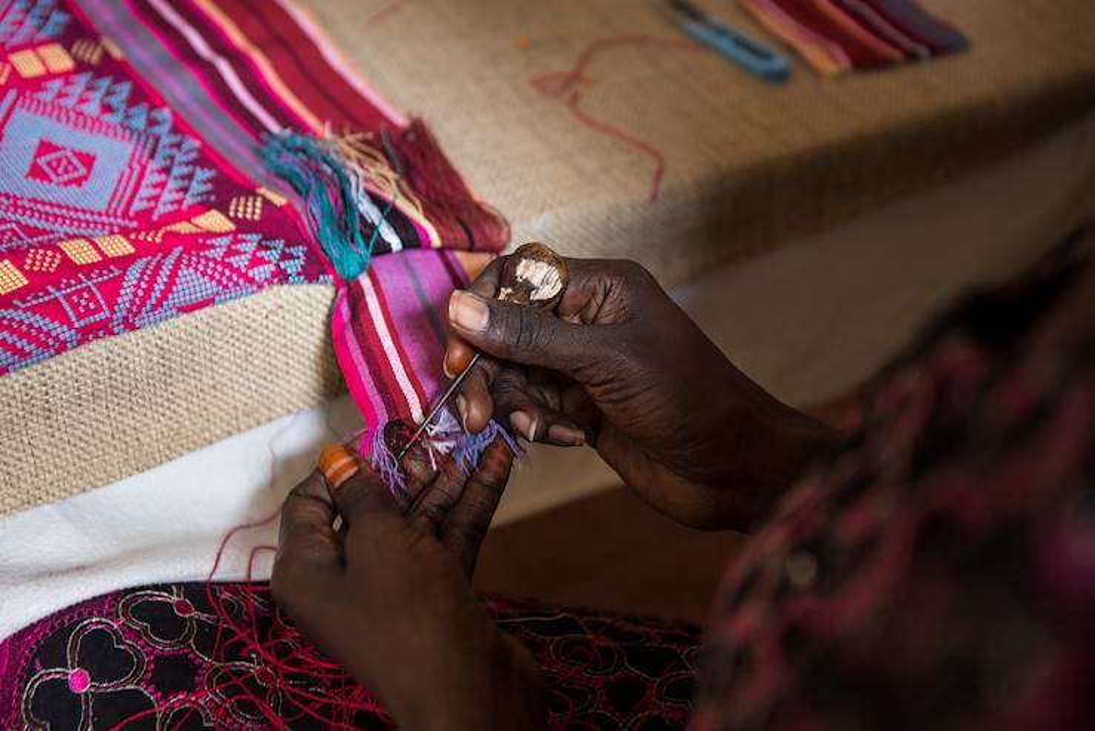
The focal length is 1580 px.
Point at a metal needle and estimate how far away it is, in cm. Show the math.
Position in the image: (437, 407)
Edge pixels: (396, 461), (479, 352)
Span in the image = √((479 − 396)² + (461 − 352)²) = 137 px
Real span ≈ 6.3 cm
Depth = focal length × real span / span in the image = 1580 × 6.3 / 137 = 72.7 cm
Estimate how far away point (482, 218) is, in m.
0.814
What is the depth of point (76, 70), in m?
0.854
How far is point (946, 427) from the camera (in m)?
0.488
